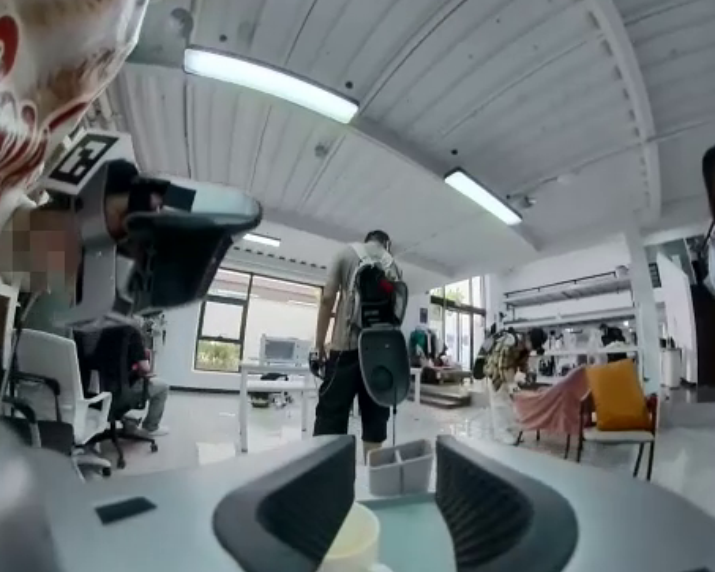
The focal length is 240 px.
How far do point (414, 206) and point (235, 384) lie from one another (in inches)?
189.60

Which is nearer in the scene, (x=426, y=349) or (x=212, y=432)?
(x=212, y=432)

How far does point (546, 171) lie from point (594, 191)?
33.05 inches

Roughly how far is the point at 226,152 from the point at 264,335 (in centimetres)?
208.1

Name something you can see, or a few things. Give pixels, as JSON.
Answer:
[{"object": "tray", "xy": [420, 550]}, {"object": "cup", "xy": [346, 566]}]

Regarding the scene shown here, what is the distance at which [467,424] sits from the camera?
2772 mm

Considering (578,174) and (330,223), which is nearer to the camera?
(578,174)

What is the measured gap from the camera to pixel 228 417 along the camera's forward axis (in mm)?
2892

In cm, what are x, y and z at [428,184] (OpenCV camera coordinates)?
(82.6, -124.4, 271.2)

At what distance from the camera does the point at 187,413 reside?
2.78 meters

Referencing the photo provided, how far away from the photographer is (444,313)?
232.24 inches

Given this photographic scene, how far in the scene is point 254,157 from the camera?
2.53 m

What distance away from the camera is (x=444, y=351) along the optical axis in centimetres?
565.7

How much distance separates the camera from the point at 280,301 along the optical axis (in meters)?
5.52

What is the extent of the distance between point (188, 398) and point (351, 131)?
4.67m

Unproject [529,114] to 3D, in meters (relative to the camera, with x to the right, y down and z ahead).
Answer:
(1.422, -1.555, 1.550)

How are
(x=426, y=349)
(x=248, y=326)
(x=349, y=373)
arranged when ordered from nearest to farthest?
(x=349, y=373), (x=248, y=326), (x=426, y=349)

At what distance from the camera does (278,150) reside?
2439mm
